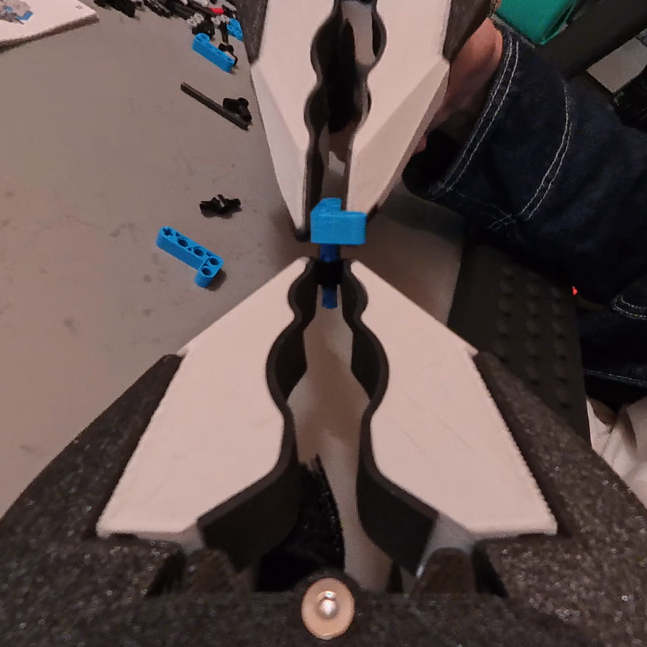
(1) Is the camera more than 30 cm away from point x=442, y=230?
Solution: yes
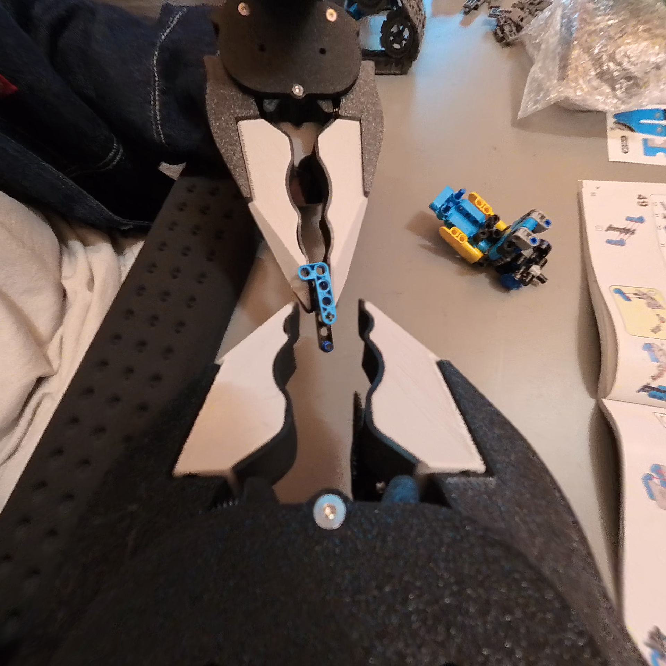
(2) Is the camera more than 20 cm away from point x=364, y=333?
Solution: no
